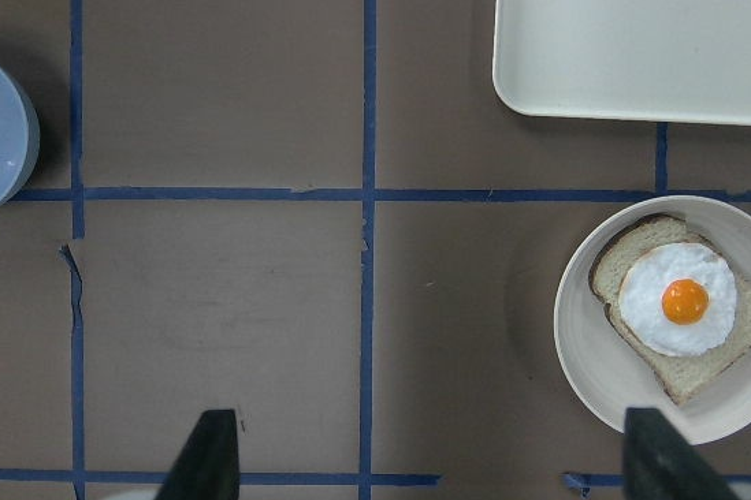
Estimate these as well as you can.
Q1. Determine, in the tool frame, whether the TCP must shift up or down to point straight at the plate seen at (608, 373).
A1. down

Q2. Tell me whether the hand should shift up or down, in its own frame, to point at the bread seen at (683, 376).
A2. down

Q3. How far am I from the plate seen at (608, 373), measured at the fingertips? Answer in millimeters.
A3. 411 mm

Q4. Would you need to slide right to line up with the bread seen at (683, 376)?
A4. yes

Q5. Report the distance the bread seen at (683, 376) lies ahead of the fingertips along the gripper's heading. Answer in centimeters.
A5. 33.7 cm

